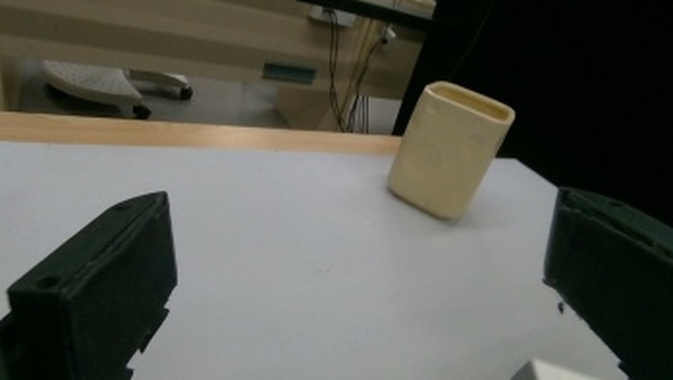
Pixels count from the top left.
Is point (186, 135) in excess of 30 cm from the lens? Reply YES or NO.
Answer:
YES.
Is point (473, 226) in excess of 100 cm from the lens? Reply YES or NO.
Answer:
NO.
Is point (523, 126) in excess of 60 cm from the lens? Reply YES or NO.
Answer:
YES.
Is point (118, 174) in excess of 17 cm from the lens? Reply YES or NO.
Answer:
YES.
